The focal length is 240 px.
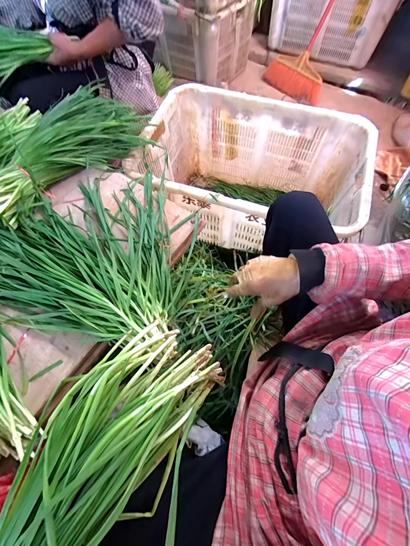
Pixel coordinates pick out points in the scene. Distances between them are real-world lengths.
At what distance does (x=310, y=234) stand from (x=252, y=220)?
7.67 inches

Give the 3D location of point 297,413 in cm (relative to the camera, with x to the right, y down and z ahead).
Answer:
(12.3, 18.8, 32.4)

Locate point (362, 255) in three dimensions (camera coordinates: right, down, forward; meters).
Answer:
(0.223, -0.024, 0.344)

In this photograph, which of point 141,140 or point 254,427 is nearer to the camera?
point 254,427

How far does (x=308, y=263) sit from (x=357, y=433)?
20.9 cm

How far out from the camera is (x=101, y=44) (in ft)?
2.159

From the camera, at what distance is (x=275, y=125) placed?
84.4 centimetres

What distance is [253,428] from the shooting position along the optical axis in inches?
14.32

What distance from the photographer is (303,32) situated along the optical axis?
4.519 ft

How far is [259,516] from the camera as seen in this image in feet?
1.016

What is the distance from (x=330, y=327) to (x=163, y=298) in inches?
12.31

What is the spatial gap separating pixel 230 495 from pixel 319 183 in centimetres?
102.6

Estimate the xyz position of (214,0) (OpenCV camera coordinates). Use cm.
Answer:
(4.1, -117.7, 105.0)

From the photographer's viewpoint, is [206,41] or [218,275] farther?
[206,41]

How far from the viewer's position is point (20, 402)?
39.6cm

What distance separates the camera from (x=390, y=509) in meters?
0.175

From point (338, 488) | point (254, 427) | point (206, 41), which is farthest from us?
point (206, 41)

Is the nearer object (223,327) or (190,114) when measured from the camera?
(223,327)

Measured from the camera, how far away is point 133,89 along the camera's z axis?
0.850 meters

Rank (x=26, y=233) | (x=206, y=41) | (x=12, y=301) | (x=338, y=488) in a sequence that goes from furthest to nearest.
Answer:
1. (x=206, y=41)
2. (x=26, y=233)
3. (x=12, y=301)
4. (x=338, y=488)

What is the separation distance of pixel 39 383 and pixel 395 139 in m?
1.576

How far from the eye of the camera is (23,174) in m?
0.530

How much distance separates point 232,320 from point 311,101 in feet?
5.379
